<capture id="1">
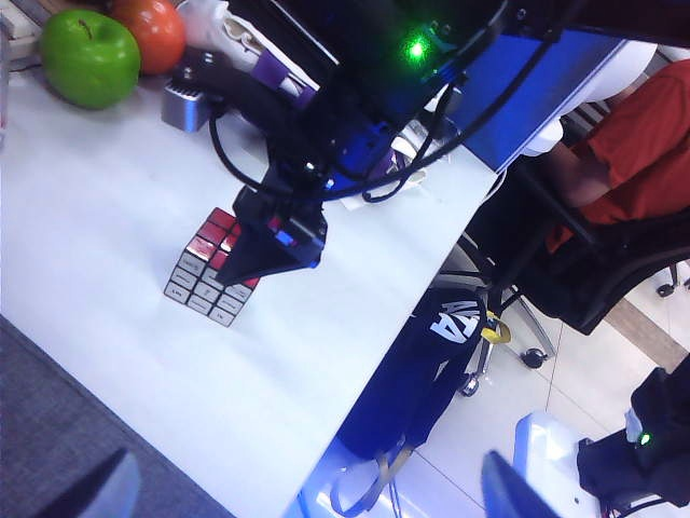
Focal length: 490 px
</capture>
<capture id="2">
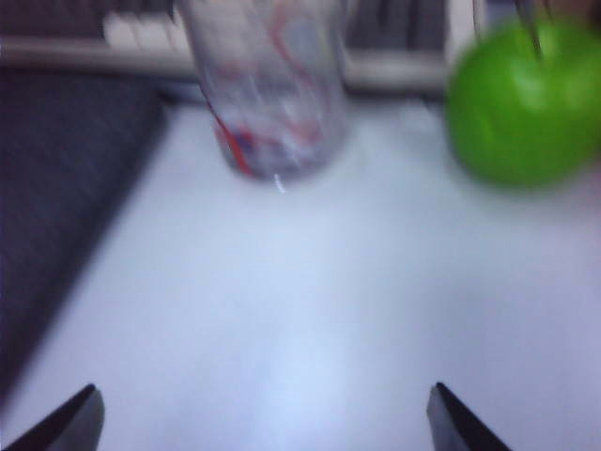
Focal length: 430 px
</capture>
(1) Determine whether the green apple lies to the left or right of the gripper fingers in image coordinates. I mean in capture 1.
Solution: Left.
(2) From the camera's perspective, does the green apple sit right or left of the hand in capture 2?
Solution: Right.
